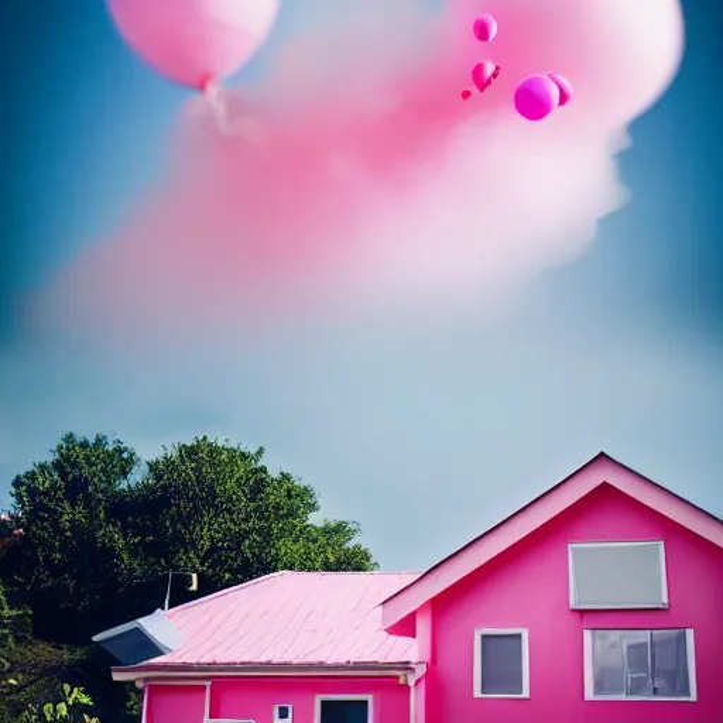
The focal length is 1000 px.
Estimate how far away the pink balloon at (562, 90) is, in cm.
1161.7
